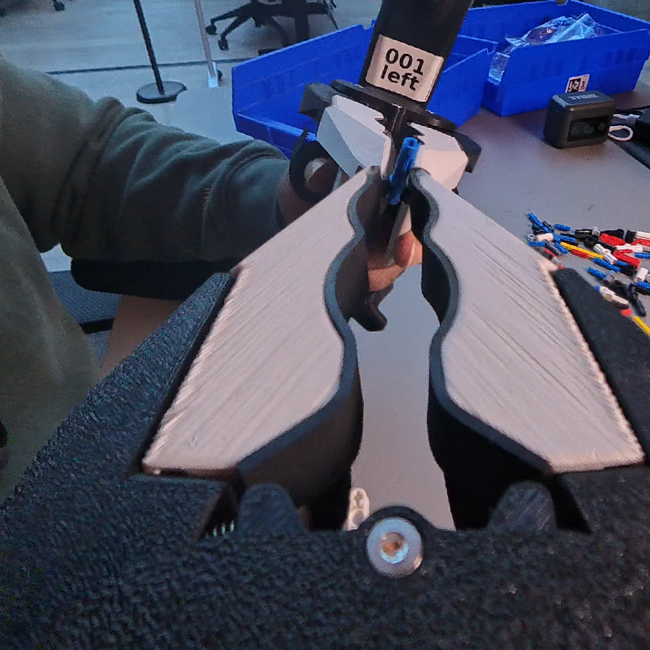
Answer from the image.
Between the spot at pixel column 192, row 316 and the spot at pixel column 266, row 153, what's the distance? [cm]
About 32.0 cm
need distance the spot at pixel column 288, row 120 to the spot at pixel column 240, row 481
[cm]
About 65.0 cm
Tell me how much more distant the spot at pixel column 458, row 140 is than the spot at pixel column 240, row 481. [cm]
About 15.9 cm
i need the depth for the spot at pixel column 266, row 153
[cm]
About 38.2 cm
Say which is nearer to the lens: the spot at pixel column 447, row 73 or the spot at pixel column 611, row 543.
The spot at pixel column 611, row 543
